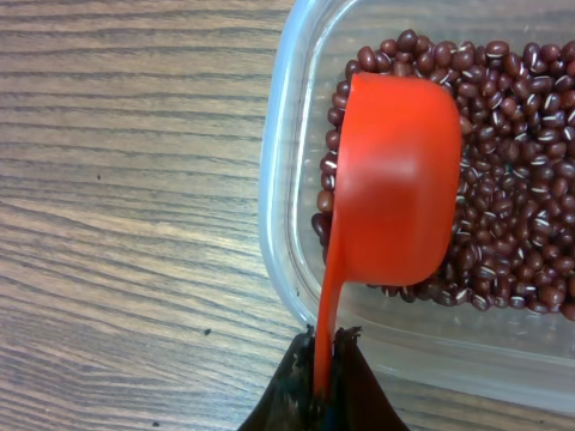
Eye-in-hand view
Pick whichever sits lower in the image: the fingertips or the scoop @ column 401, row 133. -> the fingertips
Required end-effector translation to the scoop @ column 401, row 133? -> right 1.6 centimetres, up 5.0 centimetres, forward 2.1 centimetres
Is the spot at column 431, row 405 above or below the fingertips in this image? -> below
